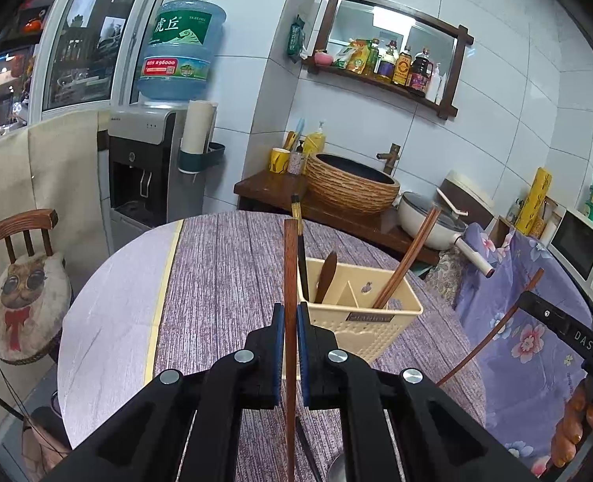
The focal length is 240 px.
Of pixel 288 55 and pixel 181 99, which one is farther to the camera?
pixel 288 55

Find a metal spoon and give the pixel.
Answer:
[337, 476]

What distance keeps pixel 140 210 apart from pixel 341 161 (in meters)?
0.88

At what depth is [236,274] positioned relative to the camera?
43.0cm

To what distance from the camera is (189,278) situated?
388mm

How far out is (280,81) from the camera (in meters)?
0.83

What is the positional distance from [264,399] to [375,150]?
1.19 m

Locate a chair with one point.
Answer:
(26, 291)

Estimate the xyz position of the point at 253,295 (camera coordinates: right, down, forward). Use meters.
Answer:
(-0.073, 0.092, 0.397)

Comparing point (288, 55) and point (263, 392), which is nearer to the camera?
point (263, 392)

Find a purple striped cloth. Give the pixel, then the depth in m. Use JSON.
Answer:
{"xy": [227, 283], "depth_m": 0.405}

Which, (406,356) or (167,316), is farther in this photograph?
(406,356)

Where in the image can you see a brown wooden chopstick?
(290, 268)

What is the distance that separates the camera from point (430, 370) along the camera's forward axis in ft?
1.09

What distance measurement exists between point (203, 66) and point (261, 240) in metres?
0.63

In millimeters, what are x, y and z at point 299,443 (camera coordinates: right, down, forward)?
(5, 232, 205)

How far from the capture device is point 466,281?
692mm

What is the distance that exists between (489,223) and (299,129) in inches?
39.71

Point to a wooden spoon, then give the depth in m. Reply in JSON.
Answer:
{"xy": [326, 277], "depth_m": 0.257}

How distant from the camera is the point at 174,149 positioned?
647 mm

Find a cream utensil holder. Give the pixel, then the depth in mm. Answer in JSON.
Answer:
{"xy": [362, 320], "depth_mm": 220}

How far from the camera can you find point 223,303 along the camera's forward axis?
0.36 metres

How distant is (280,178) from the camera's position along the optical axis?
1012 mm
